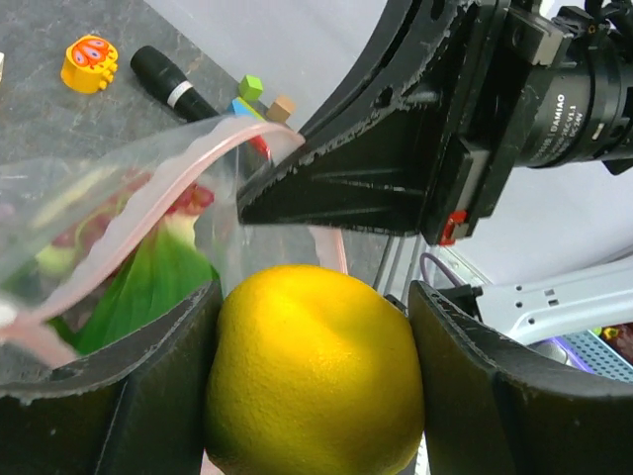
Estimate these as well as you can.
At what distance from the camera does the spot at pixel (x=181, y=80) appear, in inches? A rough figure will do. ~20 inches.
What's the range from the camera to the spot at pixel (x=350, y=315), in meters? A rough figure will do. ~0.12 meters.
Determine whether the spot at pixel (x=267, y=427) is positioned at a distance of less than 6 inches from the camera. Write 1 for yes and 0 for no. 1
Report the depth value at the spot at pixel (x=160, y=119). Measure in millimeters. ~515 millimeters.
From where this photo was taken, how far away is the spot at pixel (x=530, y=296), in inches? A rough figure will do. ~16 inches.
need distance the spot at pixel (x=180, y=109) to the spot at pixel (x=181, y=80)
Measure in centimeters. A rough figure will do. ~3 centimeters.
